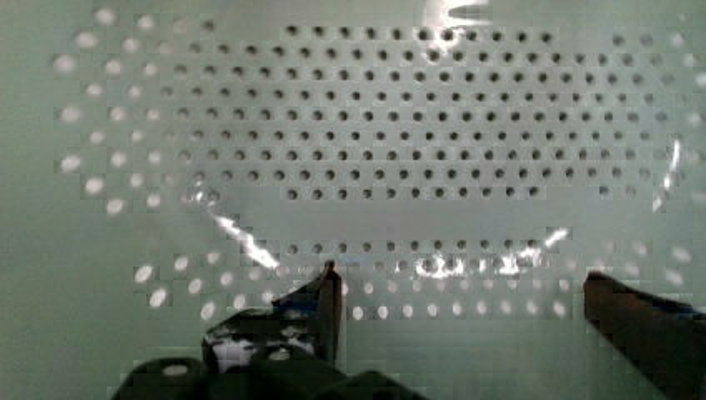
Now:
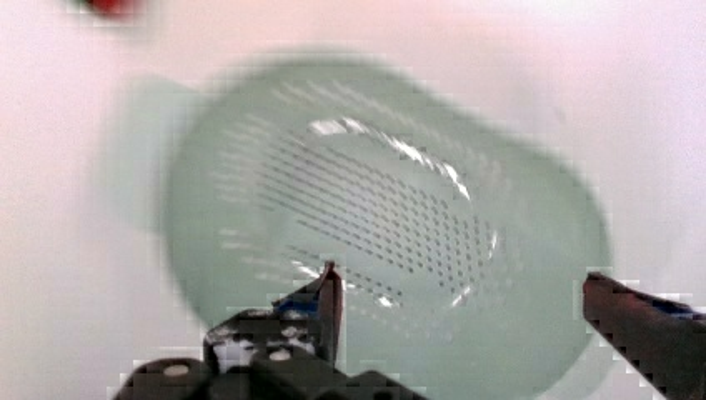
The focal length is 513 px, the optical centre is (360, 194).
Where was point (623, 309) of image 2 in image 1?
on the gripper
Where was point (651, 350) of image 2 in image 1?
on the gripper
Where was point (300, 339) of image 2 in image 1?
on the gripper
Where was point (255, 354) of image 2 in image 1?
on the gripper
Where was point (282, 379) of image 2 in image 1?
on the gripper
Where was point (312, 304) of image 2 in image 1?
on the gripper
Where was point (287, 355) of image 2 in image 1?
on the gripper
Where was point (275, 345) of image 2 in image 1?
on the gripper
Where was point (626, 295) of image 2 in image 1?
on the gripper
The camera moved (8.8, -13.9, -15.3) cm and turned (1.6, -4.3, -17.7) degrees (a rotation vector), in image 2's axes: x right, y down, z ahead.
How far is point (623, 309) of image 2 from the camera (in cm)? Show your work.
Same point in image 1: it moves with the camera, so can't triangulate
Estimated depth ≈ 14.8 cm
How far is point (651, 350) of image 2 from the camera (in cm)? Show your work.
Same point in image 1: it moves with the camera, so can't triangulate
Estimated depth ≈ 13.4 cm
